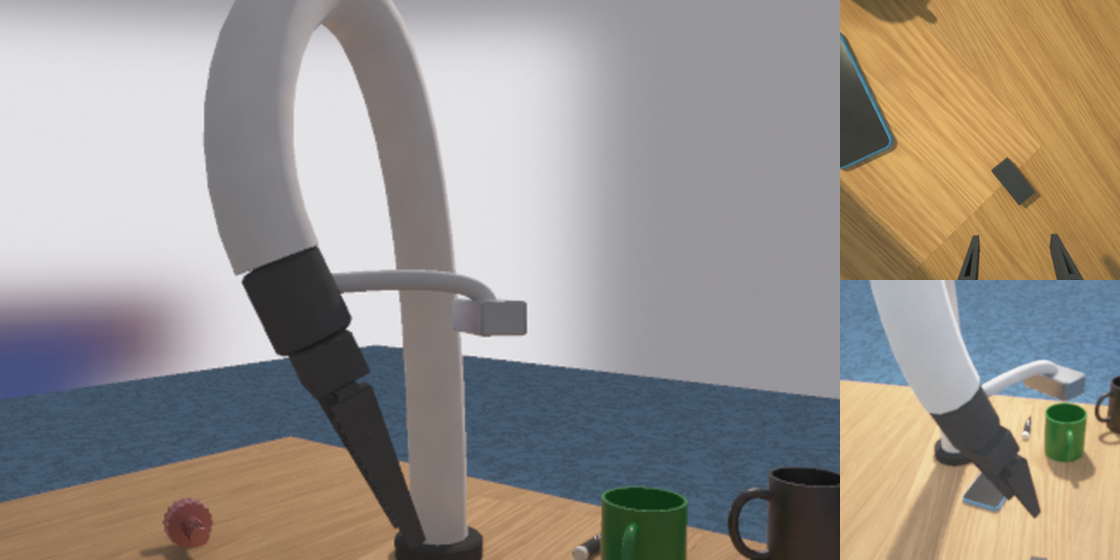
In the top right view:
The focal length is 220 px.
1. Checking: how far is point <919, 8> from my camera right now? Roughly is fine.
26 cm
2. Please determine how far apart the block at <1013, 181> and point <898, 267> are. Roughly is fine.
16 cm
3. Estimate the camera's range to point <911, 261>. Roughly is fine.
26 cm
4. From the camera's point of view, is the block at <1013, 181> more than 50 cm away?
no
